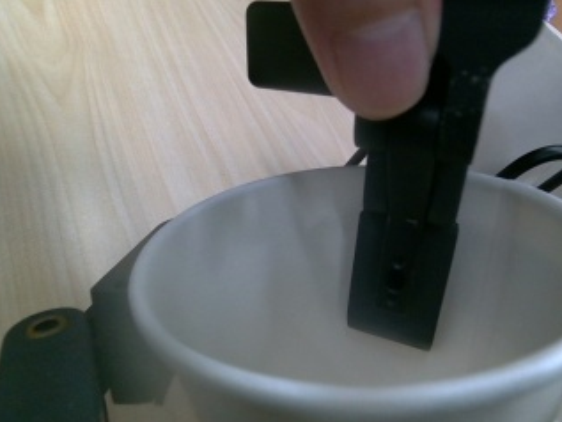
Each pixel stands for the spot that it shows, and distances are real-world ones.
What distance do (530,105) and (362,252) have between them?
133mm

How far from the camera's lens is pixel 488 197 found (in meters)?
0.09

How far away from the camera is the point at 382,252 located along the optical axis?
0.08 metres

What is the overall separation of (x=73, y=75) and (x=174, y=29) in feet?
0.34

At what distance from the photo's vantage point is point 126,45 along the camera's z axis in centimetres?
26.2

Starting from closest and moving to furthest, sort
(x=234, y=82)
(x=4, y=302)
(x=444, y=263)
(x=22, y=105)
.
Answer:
(x=444, y=263) → (x=4, y=302) → (x=22, y=105) → (x=234, y=82)

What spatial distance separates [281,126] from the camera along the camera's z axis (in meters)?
0.29

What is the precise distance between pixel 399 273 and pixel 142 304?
0.05 metres

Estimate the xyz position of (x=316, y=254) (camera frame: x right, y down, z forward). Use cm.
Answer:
(1.0, 1.2, 10.5)

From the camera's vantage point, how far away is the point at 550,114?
0.514ft

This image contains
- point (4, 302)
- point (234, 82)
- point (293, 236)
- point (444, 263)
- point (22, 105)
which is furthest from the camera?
point (234, 82)

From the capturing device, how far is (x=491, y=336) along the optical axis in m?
0.08

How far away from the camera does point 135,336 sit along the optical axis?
0.07 m

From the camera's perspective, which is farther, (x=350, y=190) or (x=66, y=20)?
(x=66, y=20)

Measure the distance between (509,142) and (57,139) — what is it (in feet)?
0.70

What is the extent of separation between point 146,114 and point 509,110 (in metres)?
0.19

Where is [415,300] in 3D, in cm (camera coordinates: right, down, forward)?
(2.9, 1.9, 7.9)

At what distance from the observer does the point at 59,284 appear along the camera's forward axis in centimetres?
15.5

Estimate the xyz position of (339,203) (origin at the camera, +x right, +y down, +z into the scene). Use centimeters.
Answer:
(1.7, -0.2, 10.9)

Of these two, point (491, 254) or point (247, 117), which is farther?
point (247, 117)

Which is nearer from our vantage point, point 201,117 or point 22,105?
point 22,105

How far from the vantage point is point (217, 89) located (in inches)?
10.95
